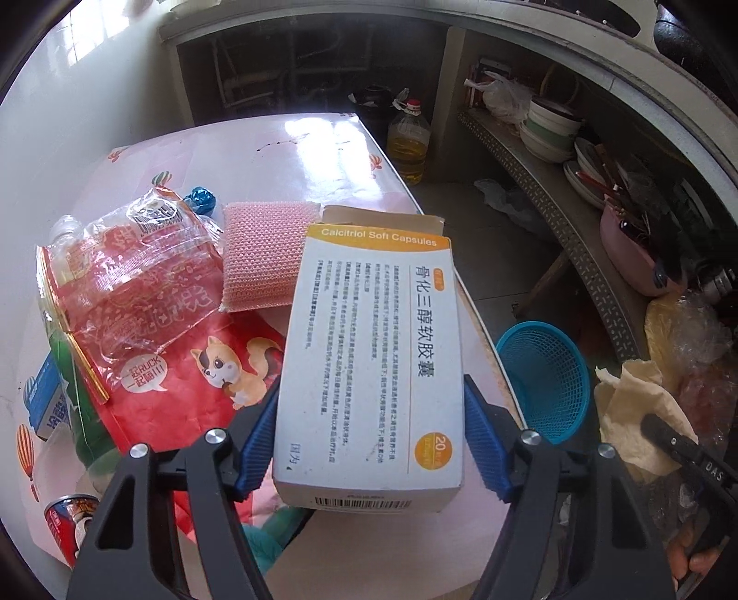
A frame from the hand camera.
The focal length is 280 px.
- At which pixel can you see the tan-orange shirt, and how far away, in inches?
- no tan-orange shirt visible
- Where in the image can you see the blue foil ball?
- (201,199)
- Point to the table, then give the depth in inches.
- (295,153), 12.5 inches
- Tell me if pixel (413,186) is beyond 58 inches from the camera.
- no
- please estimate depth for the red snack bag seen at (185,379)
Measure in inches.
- 5.4 inches
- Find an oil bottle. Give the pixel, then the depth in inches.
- (408,143), 34.9 inches
